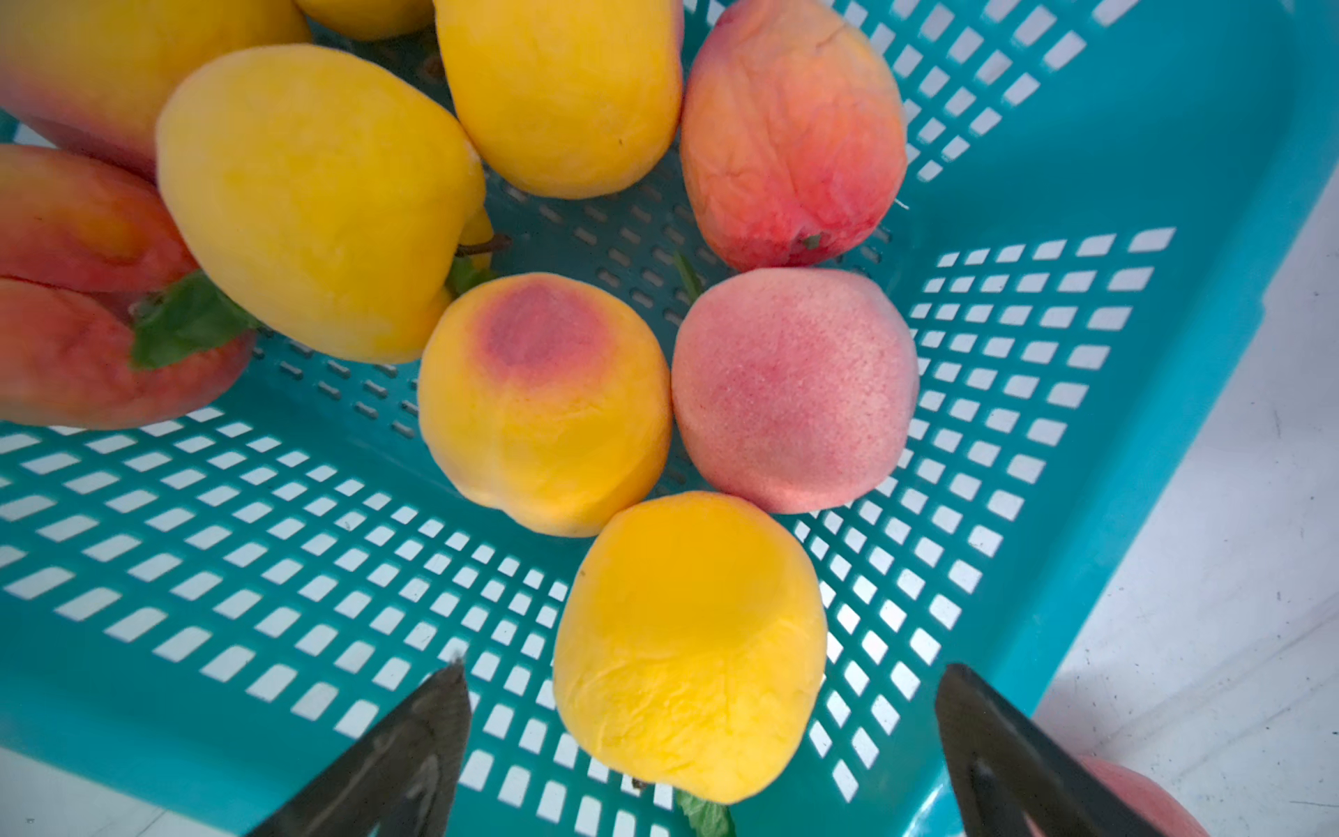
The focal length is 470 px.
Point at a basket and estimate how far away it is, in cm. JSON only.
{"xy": [253, 565], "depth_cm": 13.4}
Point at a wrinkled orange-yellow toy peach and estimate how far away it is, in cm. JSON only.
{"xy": [546, 420], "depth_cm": 12.2}
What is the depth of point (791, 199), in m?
0.127
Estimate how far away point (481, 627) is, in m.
0.157
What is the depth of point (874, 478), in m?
0.133
